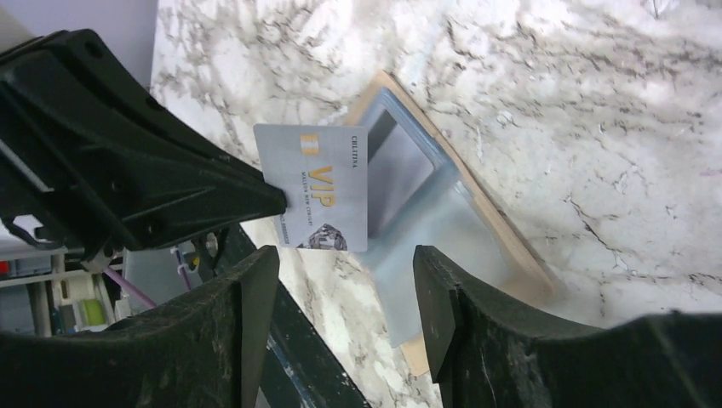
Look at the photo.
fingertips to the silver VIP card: 5 centimeters
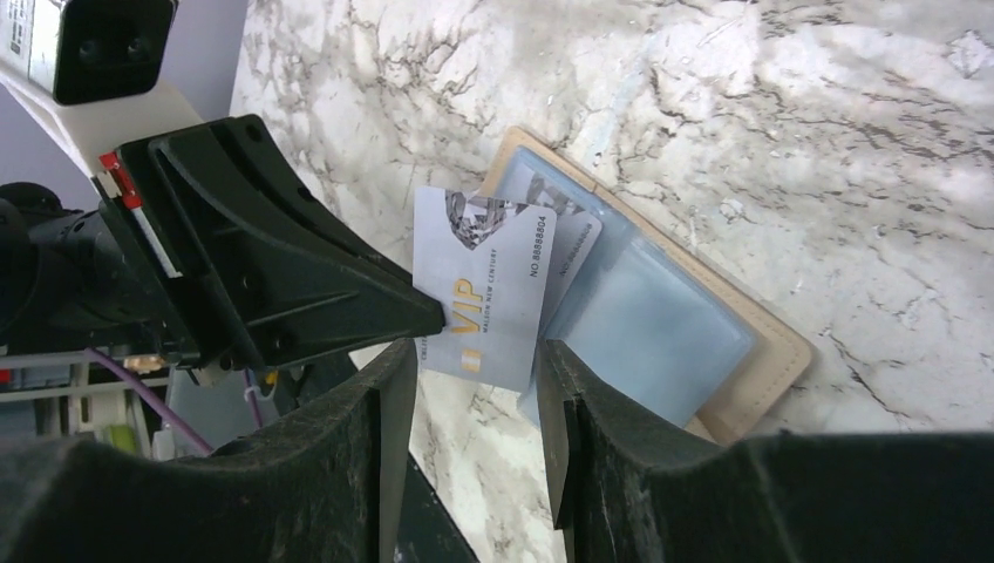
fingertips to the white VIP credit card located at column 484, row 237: 6 centimeters
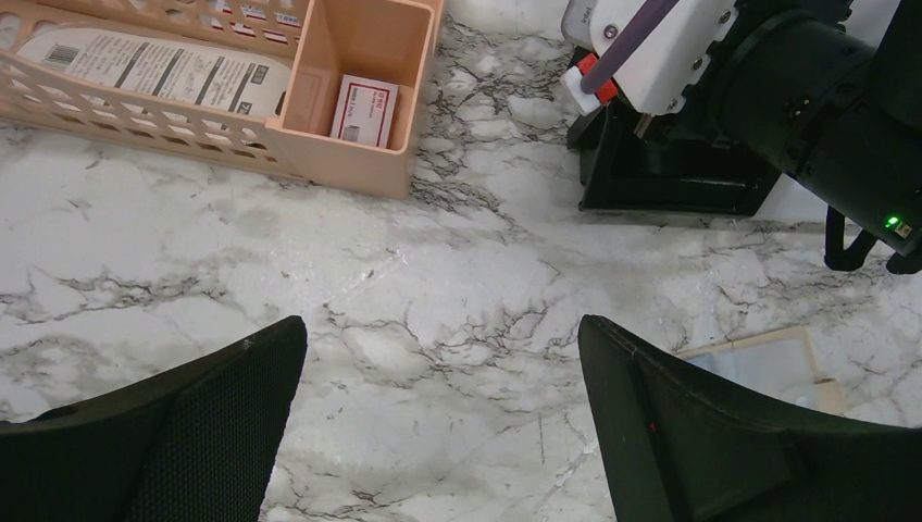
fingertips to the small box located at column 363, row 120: 20 centimeters
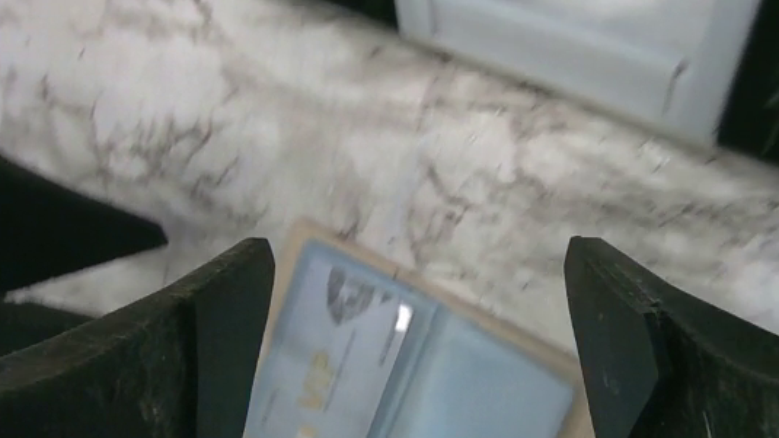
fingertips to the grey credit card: 13 centimeters
